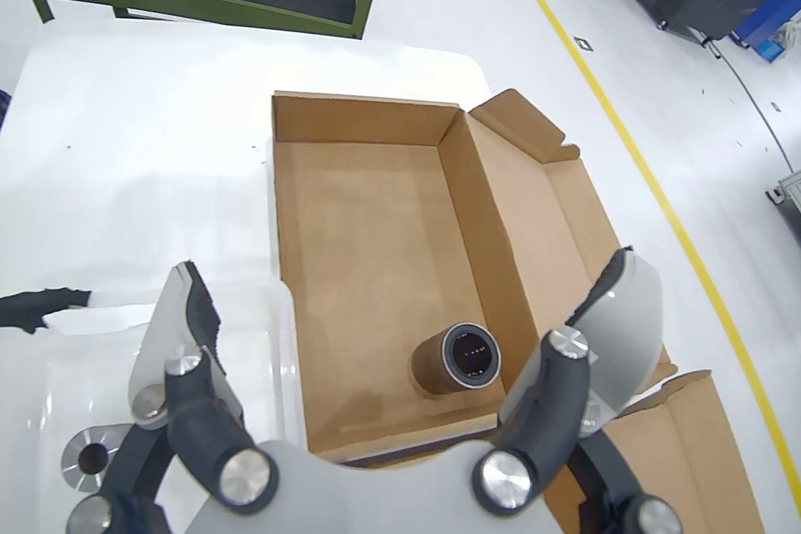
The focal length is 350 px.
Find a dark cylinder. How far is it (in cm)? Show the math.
Position in the image: (459, 358)
Edges: (451, 326), (459, 391)
Apparent span = √((459 − 451)² + (391 − 326)²) = 65 px
True span ≈ 4.9 cm
Distance = focal length × true span ÷ apparent span = 350 × 4.9 ÷ 65 = 26.4 cm
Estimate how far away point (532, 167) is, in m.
0.477
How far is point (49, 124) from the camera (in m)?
0.332
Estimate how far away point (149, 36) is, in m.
0.408
